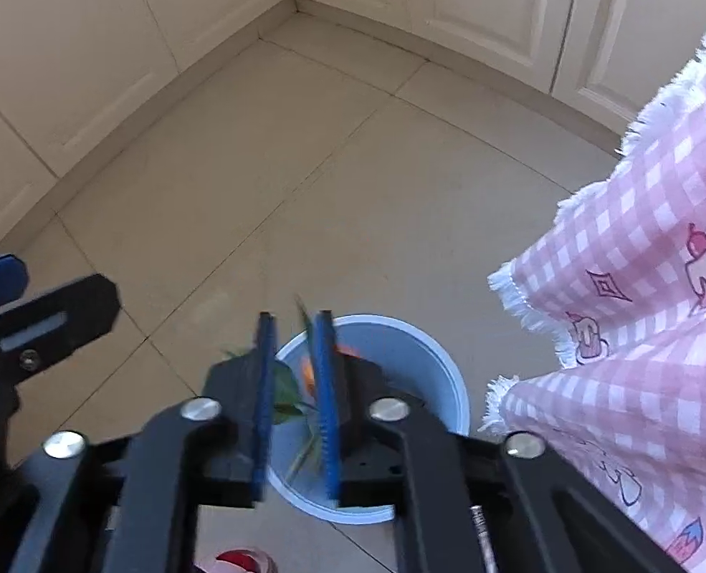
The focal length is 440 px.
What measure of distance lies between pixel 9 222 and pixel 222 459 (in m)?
1.149

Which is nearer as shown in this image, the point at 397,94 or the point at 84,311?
the point at 84,311

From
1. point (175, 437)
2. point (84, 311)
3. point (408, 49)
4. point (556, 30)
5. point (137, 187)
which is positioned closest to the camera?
point (175, 437)

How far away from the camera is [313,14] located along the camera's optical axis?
1.158m

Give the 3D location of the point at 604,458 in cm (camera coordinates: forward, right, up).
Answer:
(21.3, 14.7, -10.4)

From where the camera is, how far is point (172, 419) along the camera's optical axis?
7.7 centimetres

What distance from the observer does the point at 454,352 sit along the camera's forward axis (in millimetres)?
766

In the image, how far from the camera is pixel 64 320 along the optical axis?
0.303 feet

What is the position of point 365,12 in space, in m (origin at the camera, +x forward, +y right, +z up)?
(1.019, 0.052, 0.723)

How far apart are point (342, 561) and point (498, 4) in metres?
1.089

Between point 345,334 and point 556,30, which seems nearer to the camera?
point 345,334

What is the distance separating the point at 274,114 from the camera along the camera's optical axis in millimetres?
1017

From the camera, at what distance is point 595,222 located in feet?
0.777

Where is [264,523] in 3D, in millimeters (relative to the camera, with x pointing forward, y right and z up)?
(671, -134, -412)

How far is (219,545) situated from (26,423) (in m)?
0.504

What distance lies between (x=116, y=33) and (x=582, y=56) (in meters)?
1.030

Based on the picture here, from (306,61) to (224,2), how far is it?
28.2 cm

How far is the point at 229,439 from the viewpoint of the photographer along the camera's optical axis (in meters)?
0.078

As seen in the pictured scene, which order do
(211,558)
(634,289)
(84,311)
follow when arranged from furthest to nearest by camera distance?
(211,558)
(634,289)
(84,311)

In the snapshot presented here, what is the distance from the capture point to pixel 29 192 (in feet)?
2.810

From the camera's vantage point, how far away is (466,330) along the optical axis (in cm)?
77.8

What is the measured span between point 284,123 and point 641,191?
3.070 ft
